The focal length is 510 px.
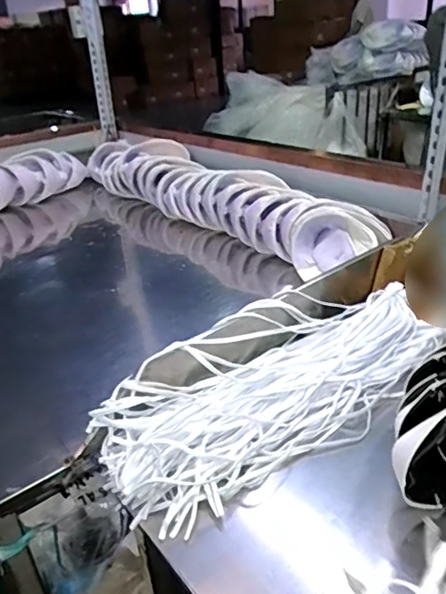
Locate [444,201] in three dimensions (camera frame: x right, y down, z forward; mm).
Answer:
(400, -173, 931)

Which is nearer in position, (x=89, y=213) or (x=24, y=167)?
(x=24, y=167)

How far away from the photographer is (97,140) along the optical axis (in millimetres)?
1750

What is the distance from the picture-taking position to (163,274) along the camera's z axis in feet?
3.482

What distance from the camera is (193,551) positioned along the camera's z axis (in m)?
0.506

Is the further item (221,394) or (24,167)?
(24,167)

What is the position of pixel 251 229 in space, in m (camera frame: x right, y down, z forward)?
(0.061, -0.144, 1.097)

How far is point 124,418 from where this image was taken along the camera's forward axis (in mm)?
574

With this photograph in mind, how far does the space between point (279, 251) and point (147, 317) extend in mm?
301

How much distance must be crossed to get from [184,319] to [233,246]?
0.293 m

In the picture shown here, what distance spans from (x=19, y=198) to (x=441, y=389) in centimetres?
138.5

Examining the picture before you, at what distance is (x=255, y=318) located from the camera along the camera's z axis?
0.686m

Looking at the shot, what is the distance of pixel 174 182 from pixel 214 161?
19.9 cm

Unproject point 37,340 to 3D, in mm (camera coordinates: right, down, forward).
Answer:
(-332, 78, 913)

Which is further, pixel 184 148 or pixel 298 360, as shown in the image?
pixel 184 148

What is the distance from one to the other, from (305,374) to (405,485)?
8.34 inches

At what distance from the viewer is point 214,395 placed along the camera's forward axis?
0.620 meters

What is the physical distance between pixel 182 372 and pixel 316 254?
44.3 centimetres

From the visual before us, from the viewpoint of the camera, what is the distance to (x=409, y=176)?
113.1cm

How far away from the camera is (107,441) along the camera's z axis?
580 millimetres

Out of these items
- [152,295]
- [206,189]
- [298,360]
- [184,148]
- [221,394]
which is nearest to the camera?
[221,394]

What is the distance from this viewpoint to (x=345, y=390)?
2.180 ft

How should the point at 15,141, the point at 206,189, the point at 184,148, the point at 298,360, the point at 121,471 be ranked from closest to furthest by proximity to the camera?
the point at 121,471 → the point at 298,360 → the point at 206,189 → the point at 184,148 → the point at 15,141
